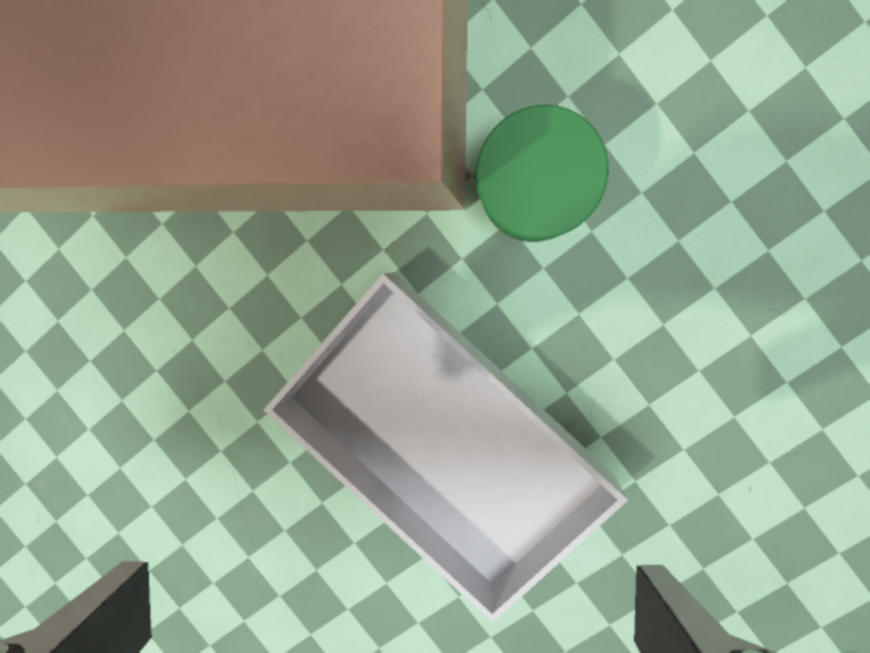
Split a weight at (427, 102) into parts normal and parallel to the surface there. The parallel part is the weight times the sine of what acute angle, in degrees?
about 0 degrees
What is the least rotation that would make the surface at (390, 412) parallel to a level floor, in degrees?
about 0 degrees
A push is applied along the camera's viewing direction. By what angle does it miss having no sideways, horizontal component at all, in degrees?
about 10 degrees
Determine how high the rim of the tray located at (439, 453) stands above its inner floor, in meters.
about 0.017 m
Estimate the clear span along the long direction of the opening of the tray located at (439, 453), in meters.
about 0.103 m
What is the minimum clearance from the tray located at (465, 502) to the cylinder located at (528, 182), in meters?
about 0.035 m
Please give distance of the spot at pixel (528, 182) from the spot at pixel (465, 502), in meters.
about 0.115 m
